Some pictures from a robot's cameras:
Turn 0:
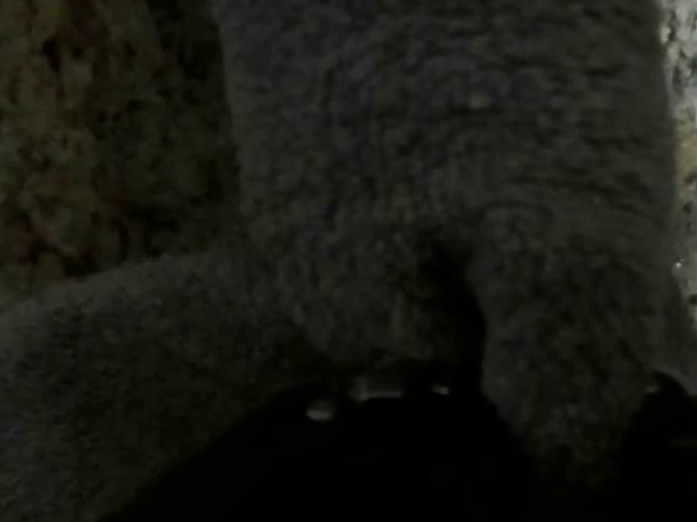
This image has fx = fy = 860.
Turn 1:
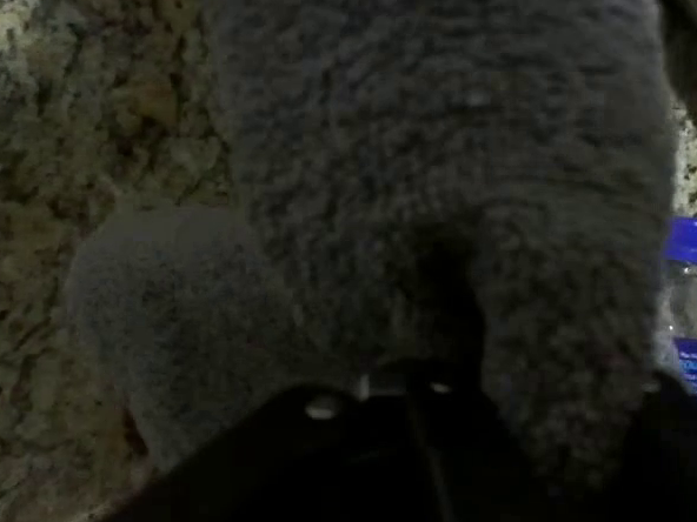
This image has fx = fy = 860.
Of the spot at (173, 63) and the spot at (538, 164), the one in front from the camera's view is the spot at (538, 164).
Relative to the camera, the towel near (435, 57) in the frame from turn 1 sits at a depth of 124 mm.
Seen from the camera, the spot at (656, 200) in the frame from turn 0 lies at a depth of 126 mm.
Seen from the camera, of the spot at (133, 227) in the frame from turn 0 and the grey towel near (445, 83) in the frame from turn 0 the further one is the spot at (133, 227) in the frame from turn 0.
